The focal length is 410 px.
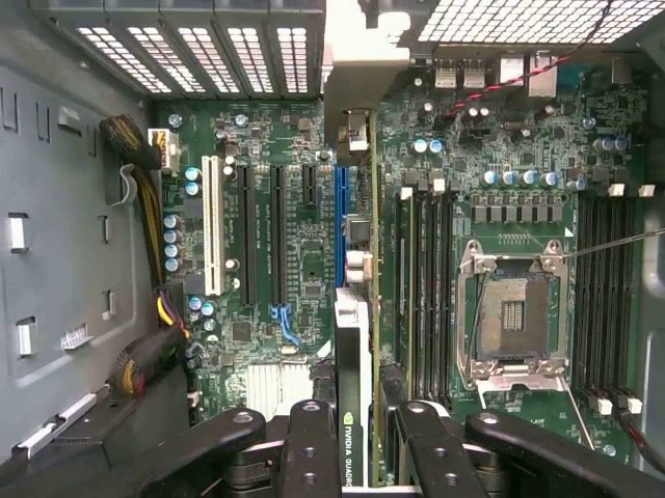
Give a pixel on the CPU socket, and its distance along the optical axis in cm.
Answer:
(511,323), 27.5 cm

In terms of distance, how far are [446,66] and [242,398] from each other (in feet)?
0.81

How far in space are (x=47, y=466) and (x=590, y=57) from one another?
33.5cm

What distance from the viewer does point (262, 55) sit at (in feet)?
0.63

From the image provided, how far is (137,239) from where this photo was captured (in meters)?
0.24

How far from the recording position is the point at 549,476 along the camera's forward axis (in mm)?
84

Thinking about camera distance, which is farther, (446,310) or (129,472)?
(446,310)

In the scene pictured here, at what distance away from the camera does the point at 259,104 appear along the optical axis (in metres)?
0.26

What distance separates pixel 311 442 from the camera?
89 millimetres

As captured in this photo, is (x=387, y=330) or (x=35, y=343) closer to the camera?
(x=35, y=343)

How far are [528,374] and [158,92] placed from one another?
0.968 ft

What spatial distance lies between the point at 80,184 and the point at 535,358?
0.29 m

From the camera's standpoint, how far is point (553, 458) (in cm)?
8.4

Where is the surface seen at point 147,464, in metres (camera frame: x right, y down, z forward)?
(-0.037, 0.042, 0.081)

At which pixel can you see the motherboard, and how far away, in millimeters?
(282, 239), 259 millimeters

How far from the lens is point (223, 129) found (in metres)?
0.26

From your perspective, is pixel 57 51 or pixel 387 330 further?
pixel 387 330

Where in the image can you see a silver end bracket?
[353, 84]

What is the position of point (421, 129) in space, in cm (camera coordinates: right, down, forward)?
(5.8, -8.1, 26.4)

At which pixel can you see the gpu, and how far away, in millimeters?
[352, 354], 133 millimeters

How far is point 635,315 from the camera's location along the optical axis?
28.0 cm
